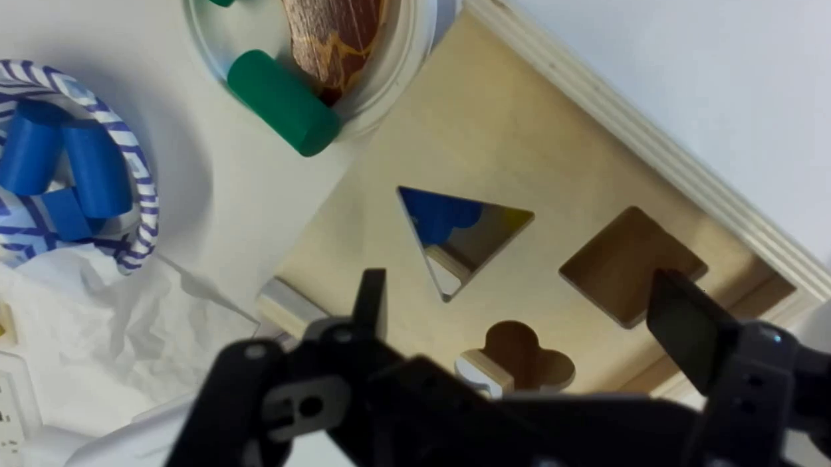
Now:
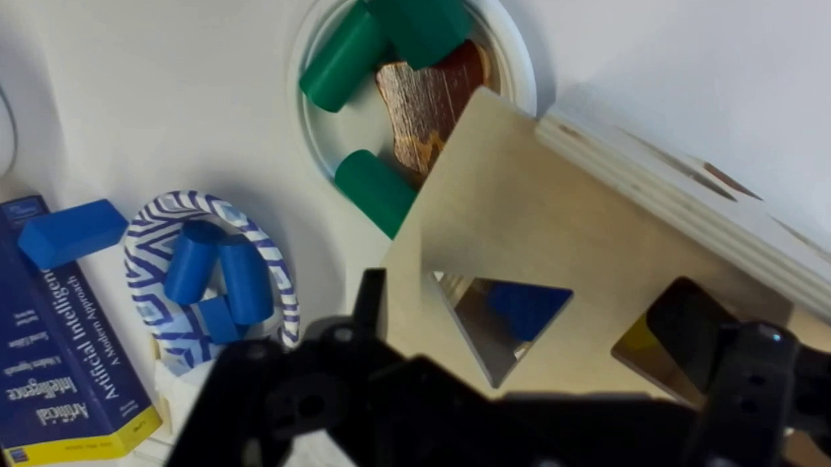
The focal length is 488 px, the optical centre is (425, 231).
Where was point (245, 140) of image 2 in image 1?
[94, 10]
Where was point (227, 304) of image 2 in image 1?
[75, 196]
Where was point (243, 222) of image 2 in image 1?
[91, 100]
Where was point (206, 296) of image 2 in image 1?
[51, 188]
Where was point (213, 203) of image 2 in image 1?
[53, 76]
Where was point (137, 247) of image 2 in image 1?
out of view
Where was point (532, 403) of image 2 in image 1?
on the gripper
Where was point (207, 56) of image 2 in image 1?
out of view
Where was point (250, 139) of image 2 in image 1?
[101, 10]
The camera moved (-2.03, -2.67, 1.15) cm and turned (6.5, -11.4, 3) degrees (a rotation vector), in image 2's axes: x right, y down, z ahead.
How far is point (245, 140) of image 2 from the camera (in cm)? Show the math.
In image 1: (94, 10)
Lens distortion: small
Without the rotation = (94, 10) rotated by (-6.5, 11.4, -3) degrees = (222, 105)
Parallax in y = 105 - 140 = -35 px
Pixels from centre = 105 - 231 = -126 px
Depth = (focal length * move down - pixels from centre * move ahead) / parallax = (488 * (-2.67) - (-126) * 1.15) / (-35) = (-1302.96 - (-144.9)) / (-35) = -1158.06 / (-35) = 33.1 cm
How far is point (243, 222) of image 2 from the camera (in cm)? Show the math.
In image 1: (91, 100)
Lens distortion: small
Without the rotation = (91, 100) rotated by (-6.5, 11.4, -3) degrees = (219, 181)
Parallax in y = 181 - 222 = -41 px
Pixels from centre = 181 - 231 = -50 px
Depth = (focal length * move down - pixels from centre * move ahead) / parallax = (488 * (-2.67) - (-50) * 1.15) / (-41) = (-1302.96 - (-57.5)) / (-41) = -1245.46 / (-41) = 30.4 cm
